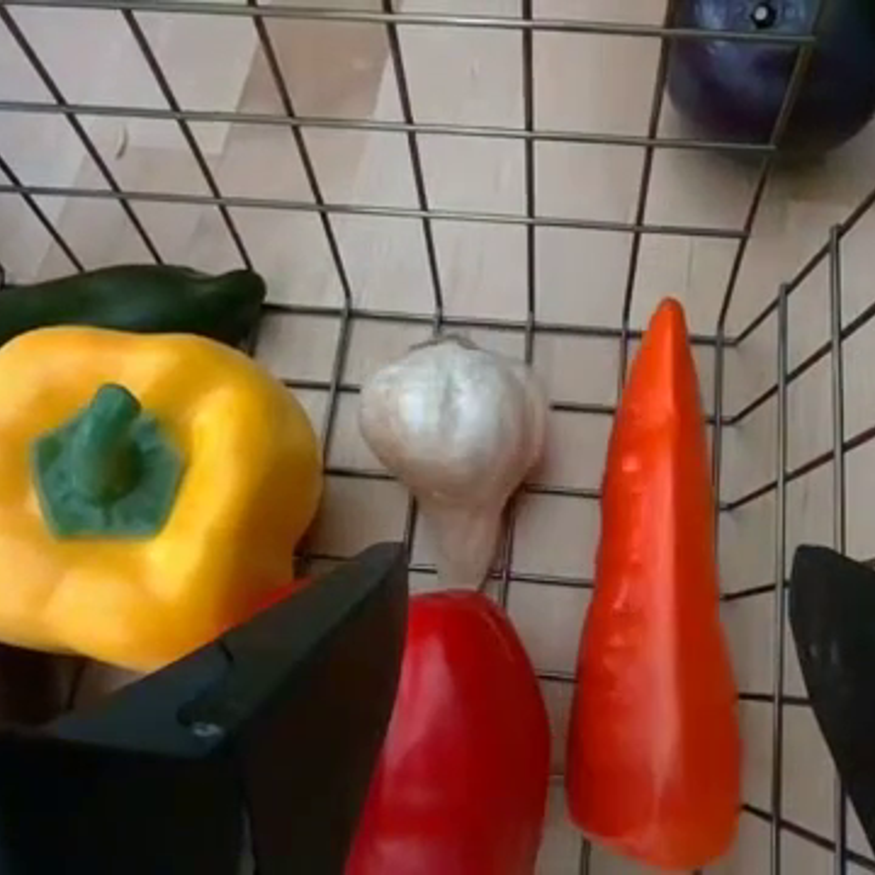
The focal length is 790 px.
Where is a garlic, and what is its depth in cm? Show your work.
Position in the image: (453, 419)
Edges: (408, 487), (545, 415)
Apparent size = sqrt((545 - 408)^2 + (487 - 415)^2) = 155 px
Real size: about 4.0 cm
Depth = focal length * real size / apparent size = 790 * 4.0 / 155 = 20.4 cm
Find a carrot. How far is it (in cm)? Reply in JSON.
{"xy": [652, 606], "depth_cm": 17.8}
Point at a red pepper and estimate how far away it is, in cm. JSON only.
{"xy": [465, 727], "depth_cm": 14.7}
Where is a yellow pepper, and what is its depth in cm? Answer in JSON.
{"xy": [113, 487], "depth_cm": 15.4}
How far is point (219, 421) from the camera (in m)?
0.164
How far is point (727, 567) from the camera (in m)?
0.221
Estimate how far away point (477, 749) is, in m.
0.147
